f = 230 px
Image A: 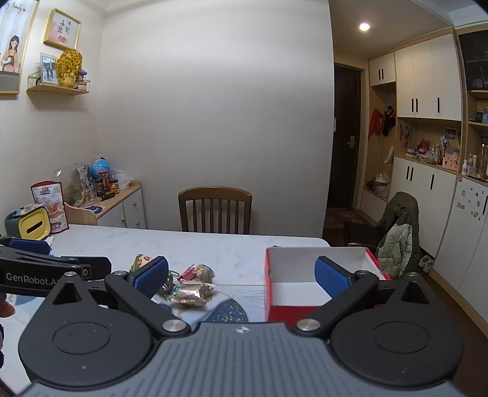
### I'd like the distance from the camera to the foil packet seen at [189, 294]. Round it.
0.5 m

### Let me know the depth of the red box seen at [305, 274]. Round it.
0.6 m

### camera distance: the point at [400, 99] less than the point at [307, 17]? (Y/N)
N

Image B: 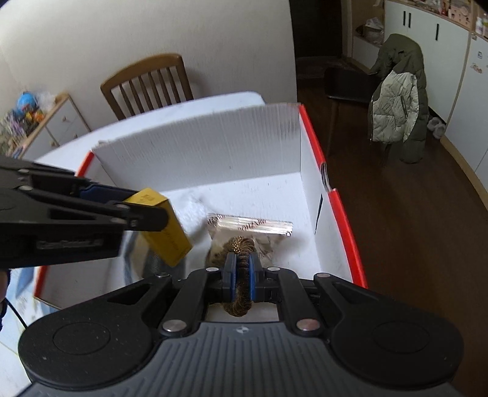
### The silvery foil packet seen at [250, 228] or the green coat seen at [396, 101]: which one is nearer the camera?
The silvery foil packet

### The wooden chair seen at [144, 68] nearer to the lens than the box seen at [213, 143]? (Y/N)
N

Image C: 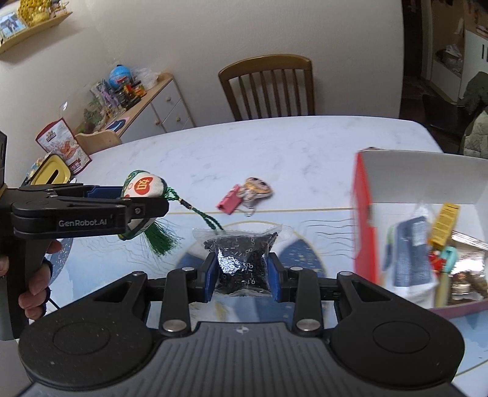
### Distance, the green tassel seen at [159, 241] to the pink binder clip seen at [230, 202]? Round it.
0.2 m

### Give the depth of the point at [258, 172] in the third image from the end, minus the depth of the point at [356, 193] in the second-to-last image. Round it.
0.3 m

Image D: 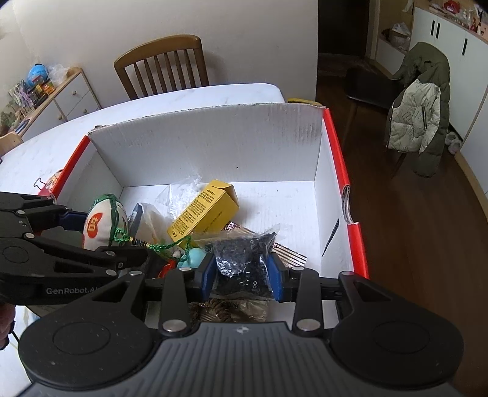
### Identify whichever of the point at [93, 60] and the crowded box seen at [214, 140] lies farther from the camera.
The point at [93, 60]

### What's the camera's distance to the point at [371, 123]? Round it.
1.5 m

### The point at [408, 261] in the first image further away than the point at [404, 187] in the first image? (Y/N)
N

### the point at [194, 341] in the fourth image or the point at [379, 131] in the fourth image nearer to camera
The point at [194, 341] in the fourth image

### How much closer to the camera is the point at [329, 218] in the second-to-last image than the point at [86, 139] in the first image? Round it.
0.9 m

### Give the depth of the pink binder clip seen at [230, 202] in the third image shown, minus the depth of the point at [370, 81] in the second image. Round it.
-0.6 m

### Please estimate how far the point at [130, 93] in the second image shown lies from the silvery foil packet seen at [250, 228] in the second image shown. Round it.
1.1 m

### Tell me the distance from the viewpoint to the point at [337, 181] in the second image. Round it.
1.2 m

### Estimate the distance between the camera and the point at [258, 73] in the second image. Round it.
1.1 m

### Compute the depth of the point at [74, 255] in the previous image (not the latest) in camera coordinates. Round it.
0.4 m

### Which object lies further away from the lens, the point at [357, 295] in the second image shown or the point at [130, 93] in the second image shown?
The point at [130, 93] in the second image shown

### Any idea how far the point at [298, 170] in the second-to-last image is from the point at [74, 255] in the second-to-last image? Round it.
0.6 m

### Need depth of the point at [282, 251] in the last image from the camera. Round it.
0.2 m

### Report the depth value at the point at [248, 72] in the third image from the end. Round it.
1.1 m

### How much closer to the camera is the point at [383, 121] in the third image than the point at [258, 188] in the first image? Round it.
1.0 m

